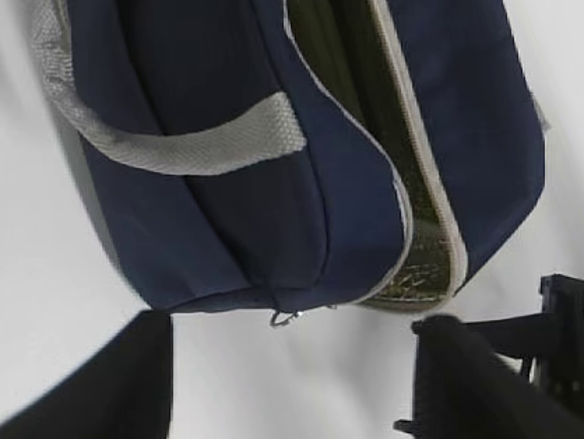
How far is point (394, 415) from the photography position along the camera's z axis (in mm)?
487

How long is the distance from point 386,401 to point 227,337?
0.128 m

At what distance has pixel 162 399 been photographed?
0.111m

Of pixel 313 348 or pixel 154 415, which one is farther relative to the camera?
pixel 313 348

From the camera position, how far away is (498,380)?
0.094 metres

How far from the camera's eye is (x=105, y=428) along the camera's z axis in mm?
81

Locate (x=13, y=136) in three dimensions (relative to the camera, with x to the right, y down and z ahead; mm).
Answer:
(-155, -46, 383)

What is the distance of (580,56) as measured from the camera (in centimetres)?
60.8

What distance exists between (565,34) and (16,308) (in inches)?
19.53

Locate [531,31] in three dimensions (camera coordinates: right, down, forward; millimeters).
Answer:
(204, -160, 585)

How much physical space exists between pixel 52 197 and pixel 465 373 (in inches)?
13.17

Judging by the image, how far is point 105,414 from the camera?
8.2 cm

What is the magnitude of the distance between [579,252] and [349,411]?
25.1cm

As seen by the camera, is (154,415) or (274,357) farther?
(274,357)

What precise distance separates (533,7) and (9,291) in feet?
1.550

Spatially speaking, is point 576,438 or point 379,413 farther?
point 379,413

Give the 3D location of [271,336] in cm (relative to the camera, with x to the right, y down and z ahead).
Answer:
(-1.3, 7.6, 45.1)

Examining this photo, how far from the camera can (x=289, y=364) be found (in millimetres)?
455

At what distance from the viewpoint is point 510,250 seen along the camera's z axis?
547 millimetres

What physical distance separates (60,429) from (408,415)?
442 millimetres

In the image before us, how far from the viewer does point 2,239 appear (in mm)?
374
